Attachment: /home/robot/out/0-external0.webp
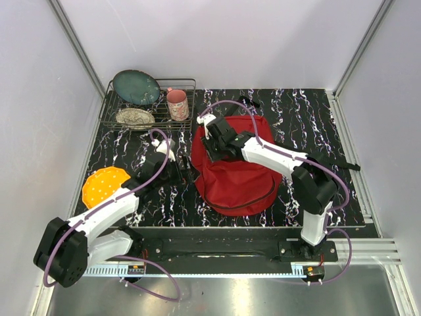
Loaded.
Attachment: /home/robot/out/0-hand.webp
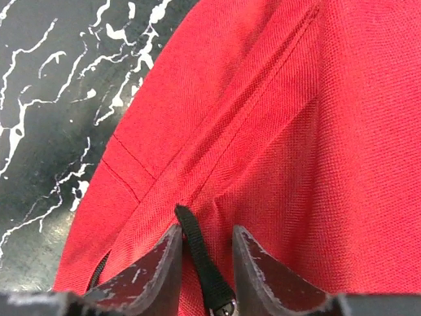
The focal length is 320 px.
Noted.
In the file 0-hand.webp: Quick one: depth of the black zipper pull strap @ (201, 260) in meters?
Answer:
0.155
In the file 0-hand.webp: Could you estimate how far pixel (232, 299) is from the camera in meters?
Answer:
0.146
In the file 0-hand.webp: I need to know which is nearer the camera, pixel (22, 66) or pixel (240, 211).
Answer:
pixel (240, 211)
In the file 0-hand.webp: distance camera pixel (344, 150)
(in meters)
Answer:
0.141
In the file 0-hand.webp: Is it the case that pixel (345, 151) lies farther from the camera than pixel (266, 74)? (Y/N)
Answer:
N
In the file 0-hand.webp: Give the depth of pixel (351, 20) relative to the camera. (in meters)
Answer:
0.145
